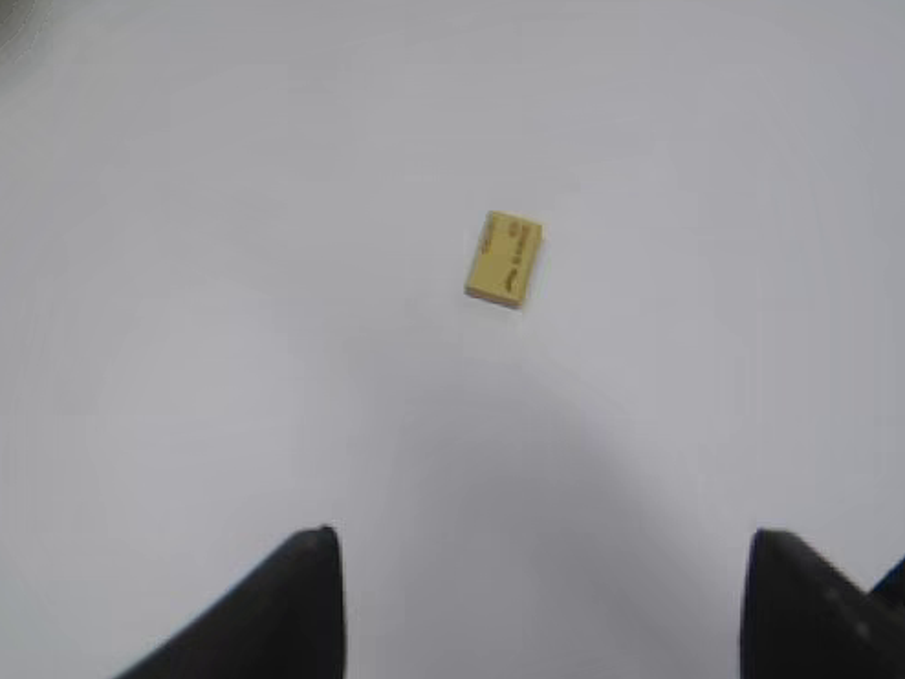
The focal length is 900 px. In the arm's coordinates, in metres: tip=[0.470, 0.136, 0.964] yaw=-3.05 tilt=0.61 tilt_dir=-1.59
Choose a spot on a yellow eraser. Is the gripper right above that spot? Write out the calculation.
Yellow eraser: pixel (508, 249)
Going straight down, the gripper lands at: (484, 574)
Offset right in the image ≈ 0.007 m
Offset up in the image ≈ 0.115 m
Image right, in the arm's axes = (cos(yaw), sin(yaw)) = (cos(-3.05), sin(-3.05)) = (-0.996, -0.091)
Image up, in the arm's axes = (-sin(yaw), cos(yaw)) = (0.091, -0.996)
Move = offset right · image right + offset up · image up = 0.007 · (-0.996, -0.091) + 0.115 · (0.091, -0.996) = (0.003, -0.115) m
Target = tip + move = (0.470, 0.136) + (0.003, -0.115) = (0.473, 0.021) m
Length of the move = √(0.003² + (-0.115)²) = 0.115 m
Lined up (within 0.02 m)? 0.115 ≥ 0.02, so no
